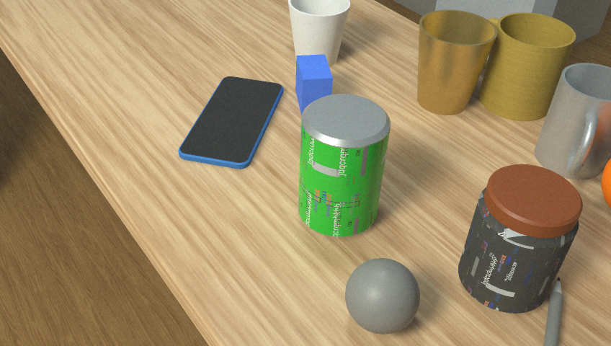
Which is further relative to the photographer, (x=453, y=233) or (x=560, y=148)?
(x=560, y=148)

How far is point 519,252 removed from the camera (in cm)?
43.4

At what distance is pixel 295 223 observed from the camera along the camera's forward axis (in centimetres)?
55.3

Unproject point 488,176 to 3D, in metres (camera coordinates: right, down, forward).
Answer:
(0.187, 0.004, 0.612)

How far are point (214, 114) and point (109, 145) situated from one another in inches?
4.57

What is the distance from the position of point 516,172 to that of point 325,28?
0.339m

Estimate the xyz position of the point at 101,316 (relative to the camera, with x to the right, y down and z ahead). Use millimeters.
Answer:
(-516, 362, 1519)

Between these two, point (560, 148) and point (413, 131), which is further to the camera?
point (413, 131)

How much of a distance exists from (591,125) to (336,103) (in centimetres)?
23.8

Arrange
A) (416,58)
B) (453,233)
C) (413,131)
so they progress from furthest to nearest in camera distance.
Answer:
1. (416,58)
2. (413,131)
3. (453,233)

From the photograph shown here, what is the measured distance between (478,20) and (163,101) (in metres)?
0.369

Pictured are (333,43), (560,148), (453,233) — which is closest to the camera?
(453,233)

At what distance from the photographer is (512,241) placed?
0.431 meters

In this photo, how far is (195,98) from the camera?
0.702m

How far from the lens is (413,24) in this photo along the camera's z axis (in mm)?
866

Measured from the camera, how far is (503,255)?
1.453ft

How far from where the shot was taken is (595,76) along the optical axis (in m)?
0.610

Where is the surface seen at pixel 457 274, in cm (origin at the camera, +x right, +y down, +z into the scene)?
(13.0, 8.6, 51.3)

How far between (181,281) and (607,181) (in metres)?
0.393

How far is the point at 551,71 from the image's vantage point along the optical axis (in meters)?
0.649

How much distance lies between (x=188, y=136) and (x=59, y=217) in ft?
4.282

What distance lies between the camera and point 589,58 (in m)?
2.616
